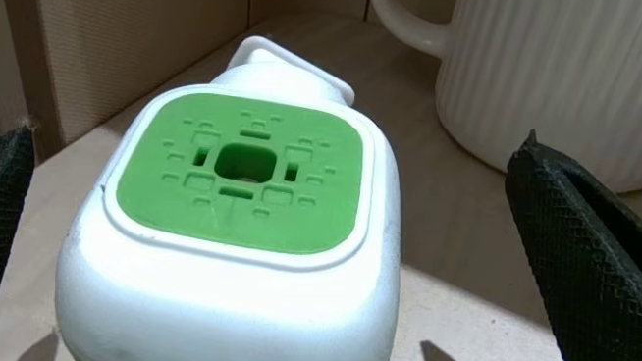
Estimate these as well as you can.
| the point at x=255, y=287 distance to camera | 3.2 in. |
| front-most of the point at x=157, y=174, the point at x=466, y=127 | The point at x=157, y=174. |
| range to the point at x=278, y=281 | 3.2 in. |
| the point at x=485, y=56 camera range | 9.3 in. |
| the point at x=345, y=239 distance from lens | 3.4 in. |
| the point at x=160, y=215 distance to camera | 3.3 in. |
